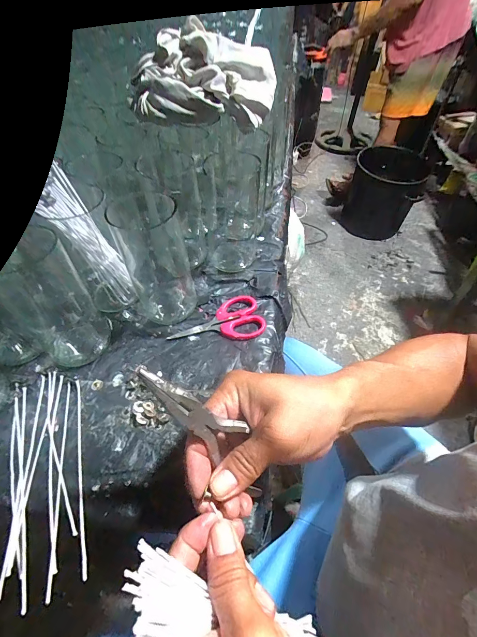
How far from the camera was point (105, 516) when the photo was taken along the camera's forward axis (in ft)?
0.812

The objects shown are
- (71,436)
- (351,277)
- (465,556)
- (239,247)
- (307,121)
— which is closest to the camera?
(465,556)

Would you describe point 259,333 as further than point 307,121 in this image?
No

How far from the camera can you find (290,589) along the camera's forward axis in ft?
1.253

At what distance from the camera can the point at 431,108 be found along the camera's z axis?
1765 millimetres

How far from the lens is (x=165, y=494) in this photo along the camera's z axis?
0.256 metres

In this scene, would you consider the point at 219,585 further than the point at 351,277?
No

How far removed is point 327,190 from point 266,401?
205.3 centimetres

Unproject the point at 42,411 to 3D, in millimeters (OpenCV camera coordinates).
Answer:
(-200, 95, 307)

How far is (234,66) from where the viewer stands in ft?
1.439

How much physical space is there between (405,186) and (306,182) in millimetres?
873

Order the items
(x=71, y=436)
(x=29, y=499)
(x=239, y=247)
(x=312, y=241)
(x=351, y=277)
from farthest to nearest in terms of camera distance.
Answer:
(x=312, y=241) → (x=351, y=277) → (x=239, y=247) → (x=71, y=436) → (x=29, y=499)

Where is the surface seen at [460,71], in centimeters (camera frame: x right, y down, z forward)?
(130.3, -144.9, 176.9)

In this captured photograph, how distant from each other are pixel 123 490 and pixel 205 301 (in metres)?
0.227

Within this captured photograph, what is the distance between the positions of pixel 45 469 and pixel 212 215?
0.371 metres

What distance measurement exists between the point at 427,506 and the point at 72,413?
0.332 m

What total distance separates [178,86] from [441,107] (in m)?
2.404

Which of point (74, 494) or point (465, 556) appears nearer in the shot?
point (465, 556)

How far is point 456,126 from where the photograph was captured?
1618mm

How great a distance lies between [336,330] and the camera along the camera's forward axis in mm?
1289

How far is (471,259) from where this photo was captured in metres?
1.458

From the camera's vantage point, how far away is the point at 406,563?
0.778 feet

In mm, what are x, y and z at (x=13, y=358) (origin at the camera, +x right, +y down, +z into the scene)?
(-259, 46, 346)
